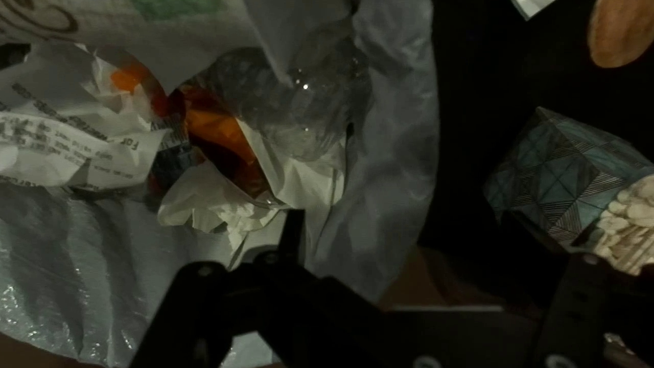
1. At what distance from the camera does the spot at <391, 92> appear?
approximately 13.6cm
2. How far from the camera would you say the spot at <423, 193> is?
approximately 14.4cm
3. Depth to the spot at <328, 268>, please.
approximately 20.3cm
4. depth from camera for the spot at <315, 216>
approximately 23.6cm
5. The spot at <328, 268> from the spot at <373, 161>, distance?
approximately 6.8cm
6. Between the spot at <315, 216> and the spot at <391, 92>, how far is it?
approximately 11.8cm
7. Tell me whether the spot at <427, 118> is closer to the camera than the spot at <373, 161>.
yep
